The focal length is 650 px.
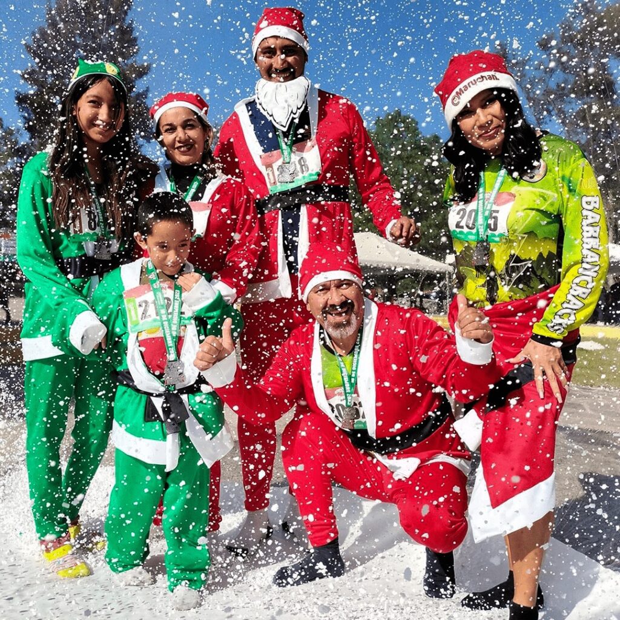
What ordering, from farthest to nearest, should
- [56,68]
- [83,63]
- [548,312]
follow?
[56,68] → [83,63] → [548,312]

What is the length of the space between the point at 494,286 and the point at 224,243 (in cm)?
126

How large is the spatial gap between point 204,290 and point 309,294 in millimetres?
455

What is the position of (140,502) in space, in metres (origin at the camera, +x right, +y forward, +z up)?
(-0.71, 2.74, -0.81)

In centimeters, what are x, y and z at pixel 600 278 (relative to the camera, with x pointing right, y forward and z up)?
(108, 241, 12)

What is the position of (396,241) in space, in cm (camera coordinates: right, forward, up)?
(42, 315, 33)

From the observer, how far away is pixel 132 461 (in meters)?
2.75

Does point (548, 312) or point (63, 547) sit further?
point (63, 547)

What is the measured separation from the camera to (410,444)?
9.33 ft

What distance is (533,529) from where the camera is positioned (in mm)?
2410

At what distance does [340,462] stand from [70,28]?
17.6 metres

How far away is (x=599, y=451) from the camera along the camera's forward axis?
522 cm

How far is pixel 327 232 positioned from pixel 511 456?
4.54ft

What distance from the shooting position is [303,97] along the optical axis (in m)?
3.24

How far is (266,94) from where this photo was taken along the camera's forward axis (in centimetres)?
324

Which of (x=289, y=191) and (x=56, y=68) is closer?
(x=289, y=191)

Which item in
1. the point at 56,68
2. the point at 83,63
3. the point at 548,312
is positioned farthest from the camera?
the point at 56,68

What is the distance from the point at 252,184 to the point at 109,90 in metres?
0.79

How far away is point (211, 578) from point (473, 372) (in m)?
1.50

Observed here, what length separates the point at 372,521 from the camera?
3.59 metres

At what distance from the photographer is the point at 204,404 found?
2.78 metres

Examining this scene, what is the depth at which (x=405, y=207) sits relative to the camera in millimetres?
26891

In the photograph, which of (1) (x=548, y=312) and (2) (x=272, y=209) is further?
(2) (x=272, y=209)
